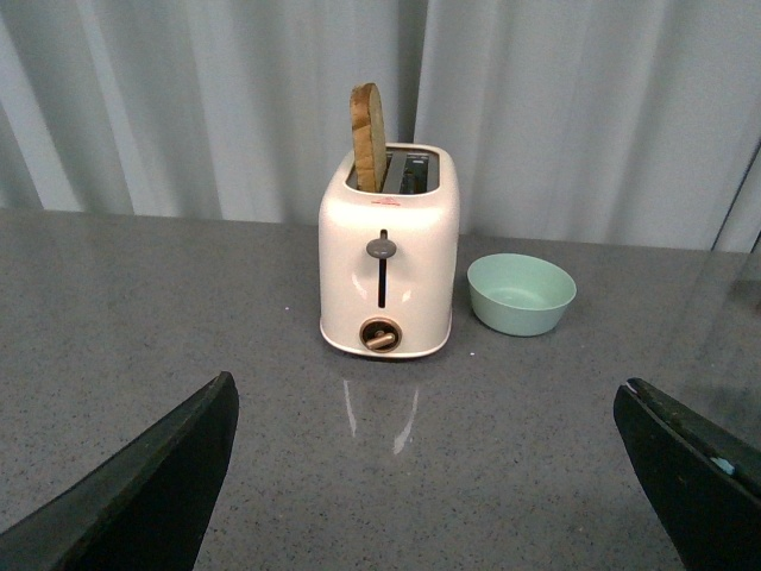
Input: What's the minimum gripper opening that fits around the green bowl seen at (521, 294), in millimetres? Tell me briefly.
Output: The width across the green bowl seen at (521, 294) works out to 115 mm.
